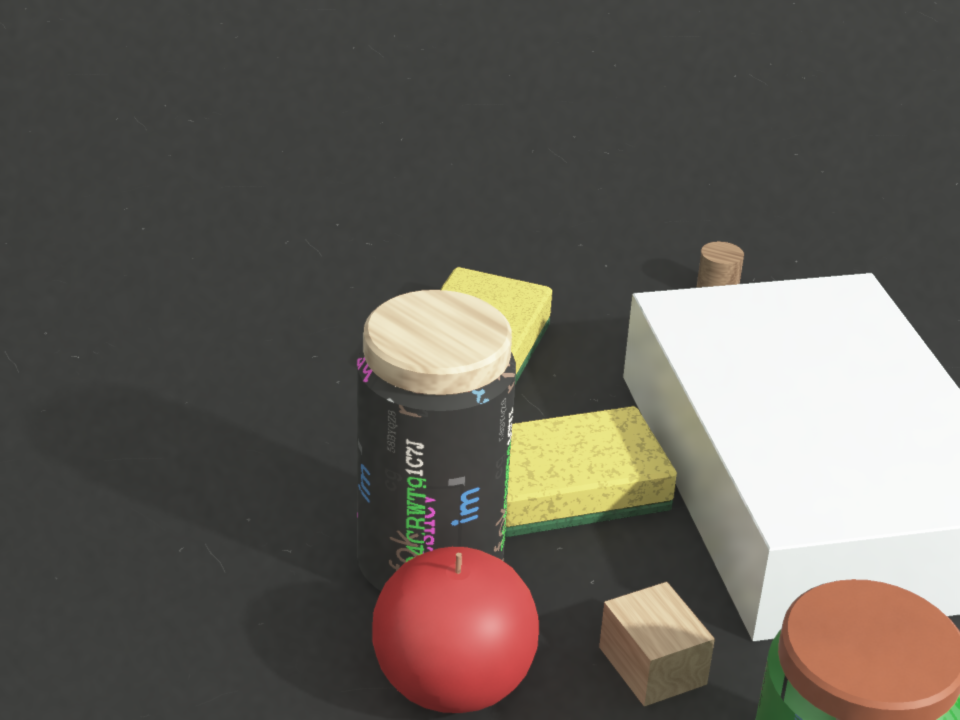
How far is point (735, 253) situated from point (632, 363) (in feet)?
0.424

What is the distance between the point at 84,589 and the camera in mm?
837

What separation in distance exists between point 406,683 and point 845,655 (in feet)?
0.638

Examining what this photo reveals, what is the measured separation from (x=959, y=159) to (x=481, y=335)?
603 millimetres

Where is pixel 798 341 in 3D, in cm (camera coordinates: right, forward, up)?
(17.5, 93.6, 1.0)

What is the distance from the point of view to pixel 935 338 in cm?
105.2

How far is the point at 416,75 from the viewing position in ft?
4.348

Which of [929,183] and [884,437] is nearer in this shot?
[884,437]

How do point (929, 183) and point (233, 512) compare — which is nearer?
point (233, 512)

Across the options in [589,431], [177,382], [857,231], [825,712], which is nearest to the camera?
[825,712]

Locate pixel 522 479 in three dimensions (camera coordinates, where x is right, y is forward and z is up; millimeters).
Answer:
(22, 880, -62)

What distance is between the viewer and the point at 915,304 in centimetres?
108.4

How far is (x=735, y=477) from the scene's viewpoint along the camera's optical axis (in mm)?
835

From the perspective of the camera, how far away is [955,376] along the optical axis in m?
1.020

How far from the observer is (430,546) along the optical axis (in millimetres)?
809

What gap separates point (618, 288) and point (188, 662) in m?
0.408

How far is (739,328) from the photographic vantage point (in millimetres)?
944
